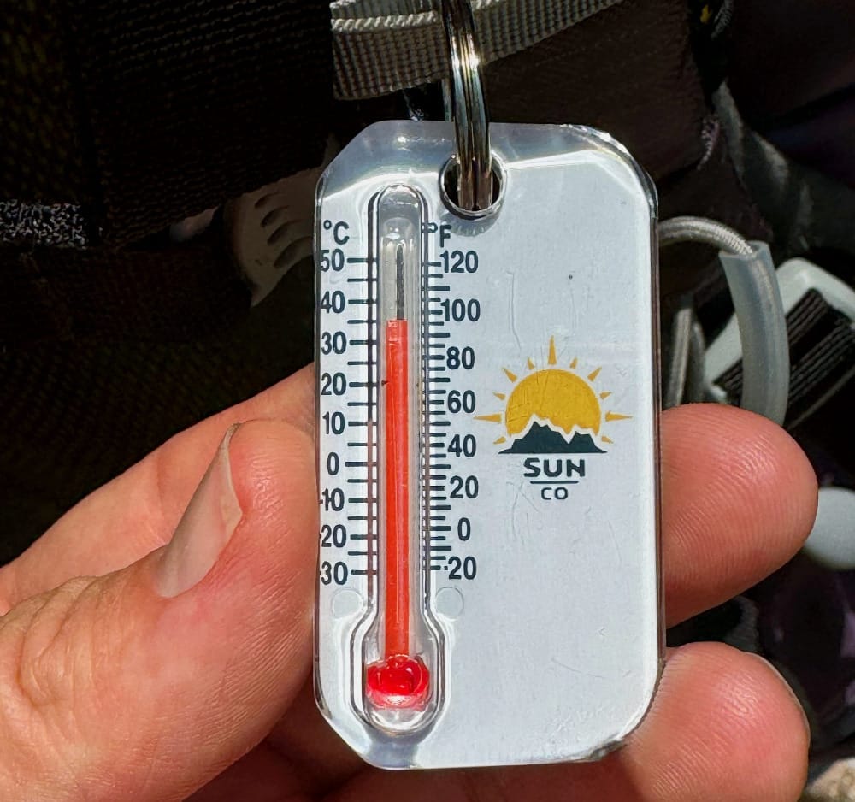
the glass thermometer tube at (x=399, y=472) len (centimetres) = 5
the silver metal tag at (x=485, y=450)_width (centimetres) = 3
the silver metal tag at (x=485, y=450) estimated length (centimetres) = 5
